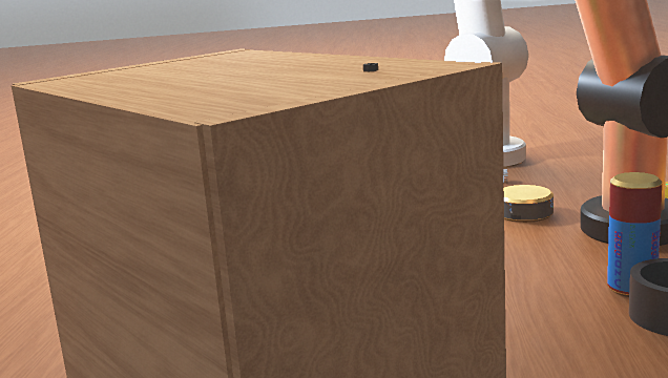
Q1. Tell me whether the spot at (512, 48) is closer to the camera than the can at pixel (632, 226). Yes or no?
A1. no

Q2. Tell me whether the spot at (514, 348) is closer to the camera than the spot at (315, 244). Yes or no?
A2. no

Q3. Tell me whether the spot at (659, 313) is closer to the camera than the spot at (558, 148). Yes or no?
A3. yes

Q4. Please estimate how far the can at pixel (632, 226) lies from the spot at (659, 313).
A4. roughly 10.6 cm

Q5. Depth to the spot at (413, 374), please.
A5. roughly 51.9 cm

